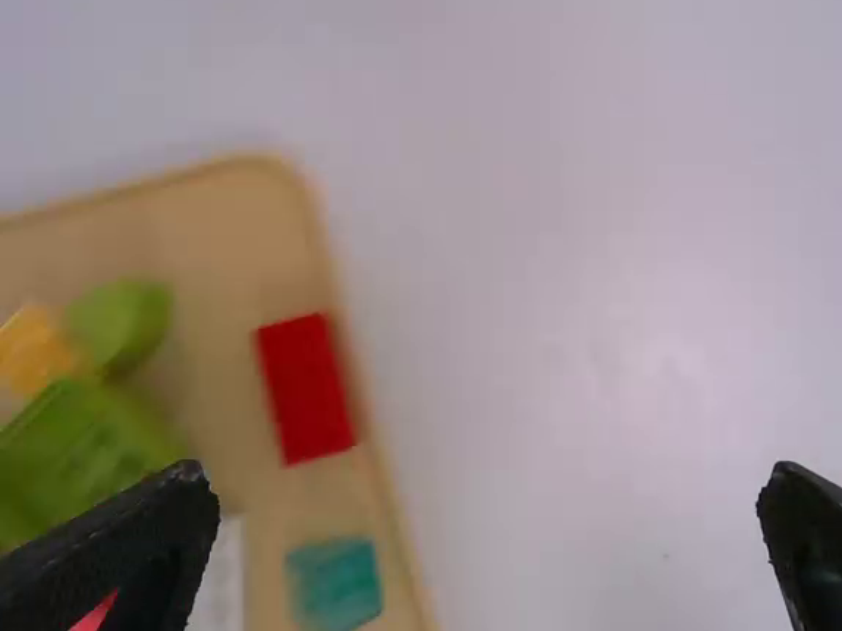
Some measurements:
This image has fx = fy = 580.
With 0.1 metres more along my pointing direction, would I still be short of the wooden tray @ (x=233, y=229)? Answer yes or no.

yes

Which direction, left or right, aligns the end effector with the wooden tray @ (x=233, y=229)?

left

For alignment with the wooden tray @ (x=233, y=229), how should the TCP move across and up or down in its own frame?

left by 0.123 metres, down by 0.026 metres

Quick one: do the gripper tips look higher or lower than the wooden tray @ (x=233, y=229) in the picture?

lower

